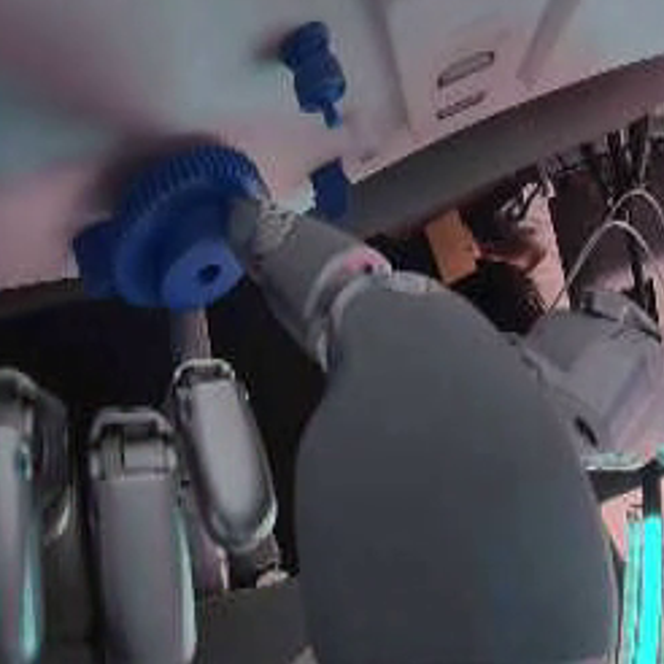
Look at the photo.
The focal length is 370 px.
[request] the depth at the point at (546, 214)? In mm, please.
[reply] About 1365 millimetres
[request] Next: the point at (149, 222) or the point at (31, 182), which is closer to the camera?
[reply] The point at (31, 182)
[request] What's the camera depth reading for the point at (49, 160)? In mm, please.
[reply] About 75 millimetres
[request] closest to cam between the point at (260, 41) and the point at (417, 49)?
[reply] The point at (260, 41)
